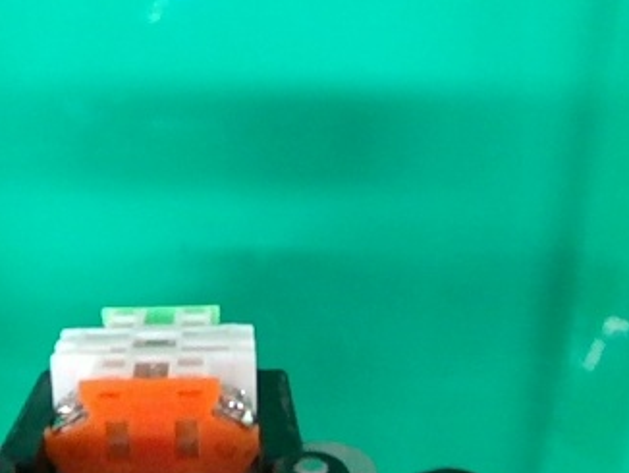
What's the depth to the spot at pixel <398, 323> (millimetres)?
260
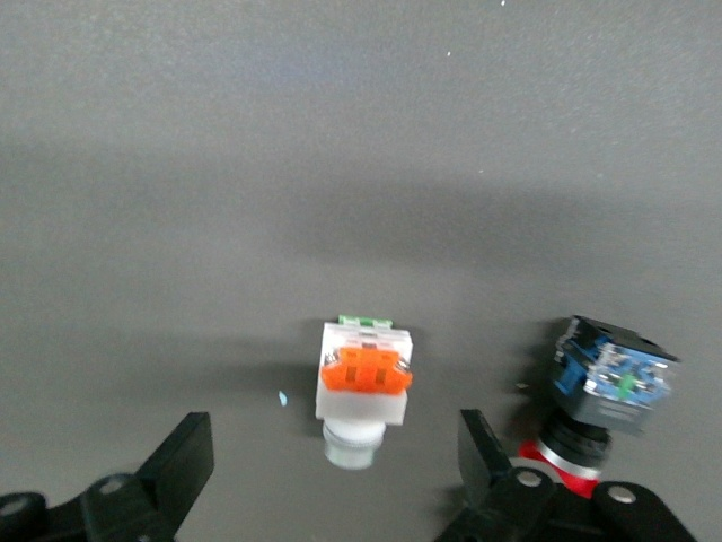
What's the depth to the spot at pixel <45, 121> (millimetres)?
164
